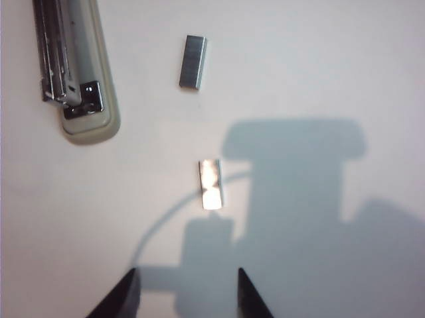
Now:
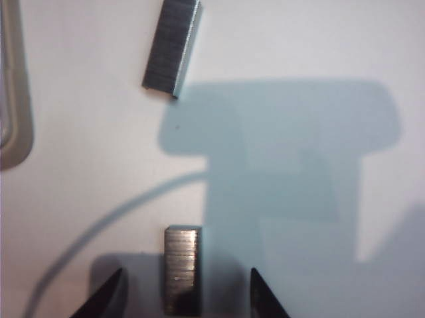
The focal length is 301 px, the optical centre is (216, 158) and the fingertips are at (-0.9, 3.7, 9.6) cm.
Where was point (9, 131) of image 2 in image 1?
[109, 116]
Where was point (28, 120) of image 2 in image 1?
[117, 110]
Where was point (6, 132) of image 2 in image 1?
[108, 117]
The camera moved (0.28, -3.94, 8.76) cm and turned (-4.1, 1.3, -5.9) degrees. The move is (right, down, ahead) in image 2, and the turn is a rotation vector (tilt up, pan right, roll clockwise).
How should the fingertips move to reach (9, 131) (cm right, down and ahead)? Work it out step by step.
In image 1: (109, 116)
Lens distortion: small
Corrected for the turn = (109, 116) rotated by (4.1, -1.3, 5.9) degrees = (106, 82)
Shift in x = 106 - 9 = 97 px
Pixels from centre = 106 - 216 = -110 px
Depth = (focal length × move right - pixels from centre × move ahead) / shift = (301 × 0.28 - (-110) × 8.76) / 97 = (84.28 - (-963.6)) / 97 = 1047.88 / 97 = 10.8 cm
Right of the camera = (x - centre x) × depth / focal length = (9 - 216) × 10.8 / 301 = -7.4 cm
Down from the camera = (y - centre y) × depth / focal length = (131 - 158) × 10.8 / 301 = -1.0 cm
From the fingertips = (right, down, depth) - fingertips = (-7.4, -1.0, 10.8) - (-0.9, 3.7, 9.6) = (-6.5, -4.7, 1.2) cm
Between the fingers? no
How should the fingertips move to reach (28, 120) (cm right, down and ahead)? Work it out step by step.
In image 1: (117, 110)
Lens distortion: small
Corrected for the turn = (117, 110) rotated by (4.1, -1.3, 5.9) degrees = (115, 77)
Shift in x = 115 - 28 = 87 px
Pixels from centre = 115 - 216 = -101 px
Depth = (focal length × move right - pixels from centre × move ahead) / shift = (301 × 0.28 - (-101) × 8.76) / 87 = (84.28 - (-884.76)) / 87 = 969.04 / 87 = 11.1 cm
Right of the camera = (x - centre x) × depth / focal length = (28 - 216) × 11.1 / 301 = -6.9 cm
Down from the camera = (y - centre y) × depth / focal length = (120 - 158) × 11.1 / 301 = -1.4 cm
From the fingertips = (right, down, depth) - fingertips = (-6.9, -1.4, 11.1) - (-0.9, 3.7, 9.6) = (-6.0, -5.1, 1.5) cm
Between the fingers? no
